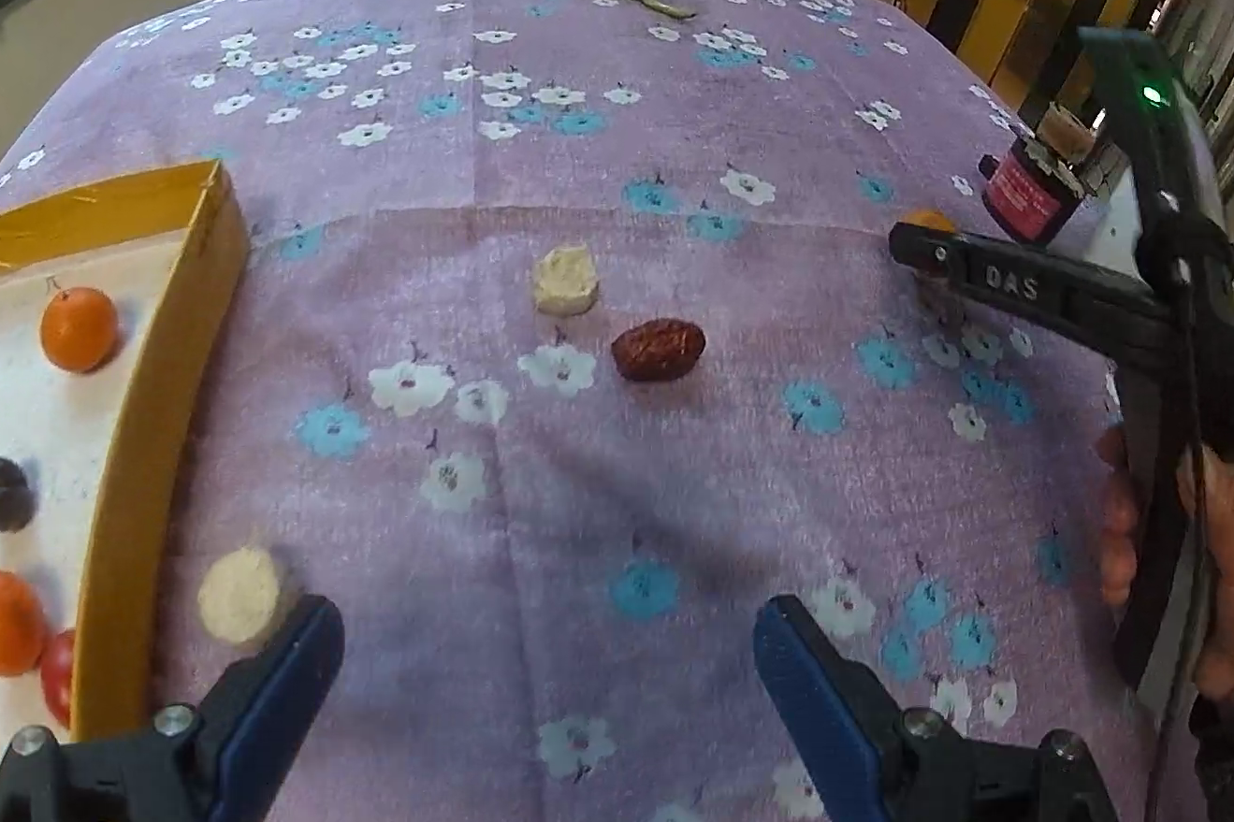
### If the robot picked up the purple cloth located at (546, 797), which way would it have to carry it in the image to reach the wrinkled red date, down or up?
up

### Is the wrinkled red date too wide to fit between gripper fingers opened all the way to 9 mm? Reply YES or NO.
YES

